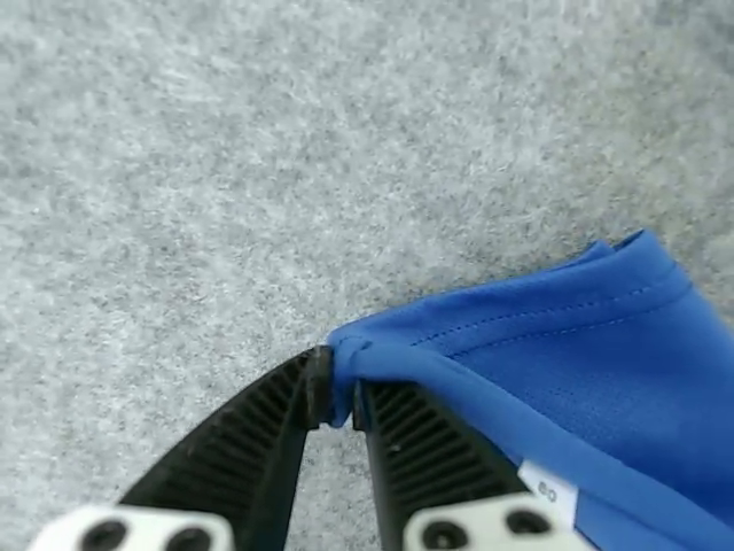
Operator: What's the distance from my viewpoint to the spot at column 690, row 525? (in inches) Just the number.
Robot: 5.3
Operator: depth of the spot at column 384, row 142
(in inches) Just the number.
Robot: 5.4
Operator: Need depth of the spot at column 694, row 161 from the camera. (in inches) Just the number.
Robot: 5.3
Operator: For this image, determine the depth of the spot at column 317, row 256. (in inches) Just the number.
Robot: 5.8
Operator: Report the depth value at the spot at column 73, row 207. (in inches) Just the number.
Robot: 5.7
